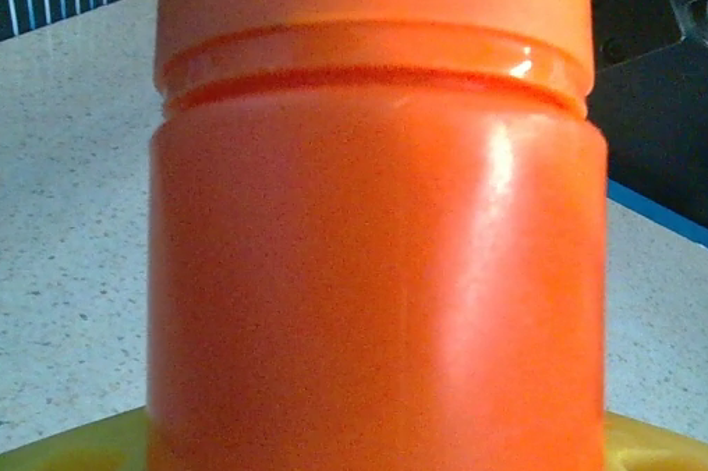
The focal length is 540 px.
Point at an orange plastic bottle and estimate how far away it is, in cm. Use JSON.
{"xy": [378, 226], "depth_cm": 4.7}
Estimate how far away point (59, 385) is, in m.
0.288
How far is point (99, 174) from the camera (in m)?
0.402
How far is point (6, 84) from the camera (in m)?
0.438
